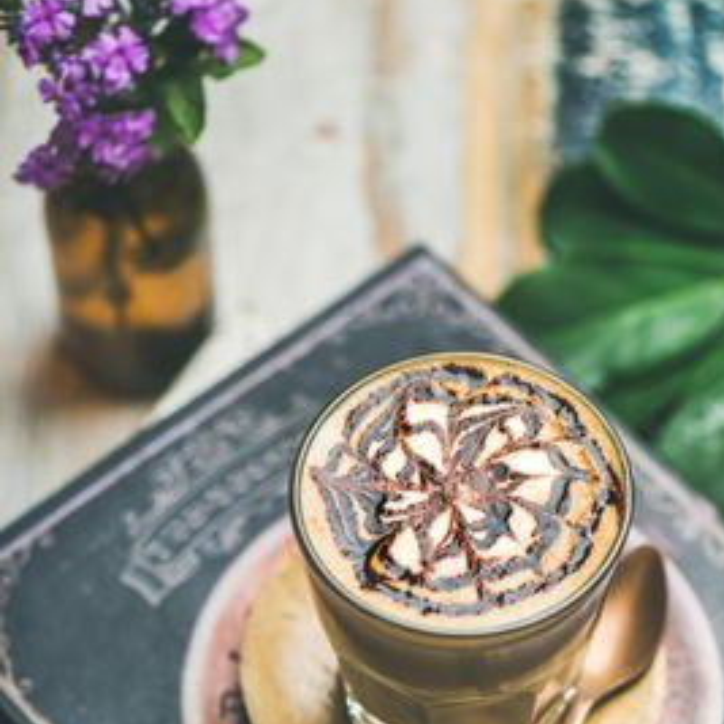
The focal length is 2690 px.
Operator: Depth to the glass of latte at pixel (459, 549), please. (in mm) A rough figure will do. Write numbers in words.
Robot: Six hundred fifty-six millimetres.
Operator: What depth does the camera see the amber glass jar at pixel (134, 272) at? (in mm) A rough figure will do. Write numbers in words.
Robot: Eight hundred twenty-five millimetres.
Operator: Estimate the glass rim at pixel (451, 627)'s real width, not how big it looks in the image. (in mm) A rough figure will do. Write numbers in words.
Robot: Eighty-two millimetres.
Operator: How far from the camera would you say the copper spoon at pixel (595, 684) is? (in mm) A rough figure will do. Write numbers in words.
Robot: Seven hundred seventeen millimetres.
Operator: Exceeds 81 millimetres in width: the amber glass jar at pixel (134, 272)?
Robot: No.
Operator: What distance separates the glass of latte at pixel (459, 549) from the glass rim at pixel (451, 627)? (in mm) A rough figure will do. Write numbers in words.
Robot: Twenty-four millimetres.
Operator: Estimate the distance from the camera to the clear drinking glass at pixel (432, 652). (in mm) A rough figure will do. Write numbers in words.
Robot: Six hundred fifty millimetres.
